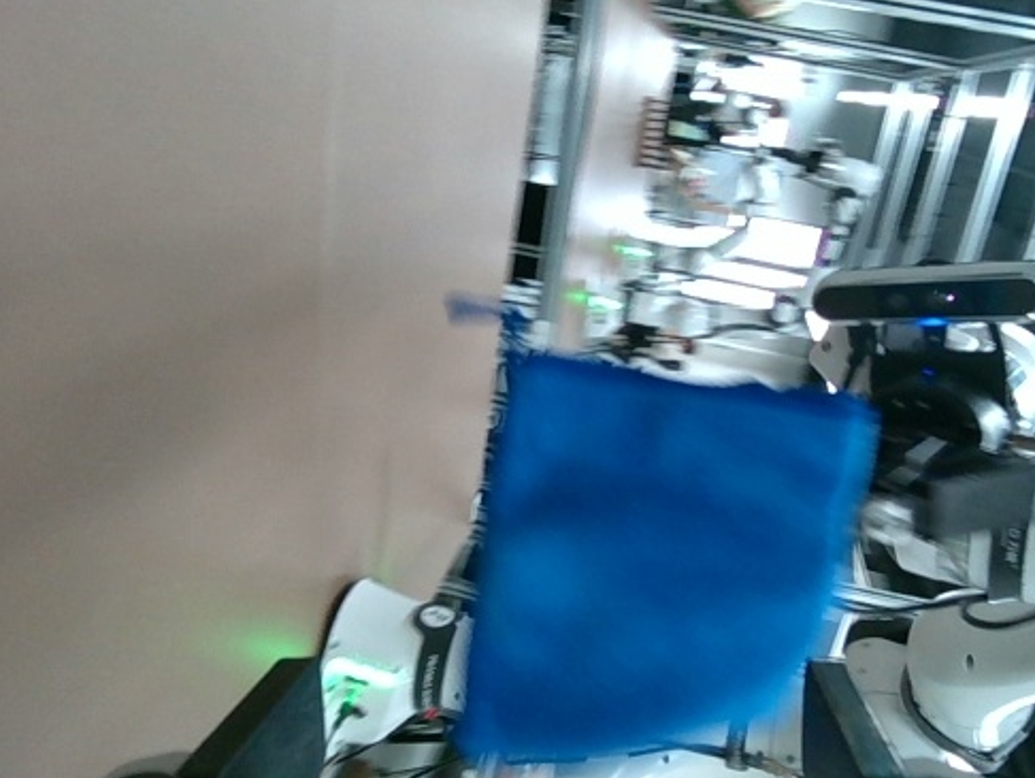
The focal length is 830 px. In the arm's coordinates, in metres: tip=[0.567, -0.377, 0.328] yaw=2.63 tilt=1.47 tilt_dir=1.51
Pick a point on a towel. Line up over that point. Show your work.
Towel: at (652, 553)
Where the gripper would land: left of the image
Offset right in the image ≈ 0.027 m
Offset up in the image ≈ 0.039 m
Image right, in the arm's axes = (cos(yaw), sin(yaw)) = (cos(2.63), sin(2.63)) = (-0.872, 0.490)
Image up, in the arm's axes = (-sin(yaw), cos(yaw)) = (-0.490, -0.872)
Move = offset right × image right + offset up × image up = 0.027 × (-0.872, 0.490) + 0.039 × (-0.490, -0.872) = (-0.043, -0.021) m
Goal = tip + move = (0.567, -0.377) + (-0.043, -0.021) = (0.524, -0.398) m
Distance to move = √((-0.043)² + (-0.021)²) = 0.048 m
Already lined up (within 0.02 m)? 0.048 ≥ 0.02, so no
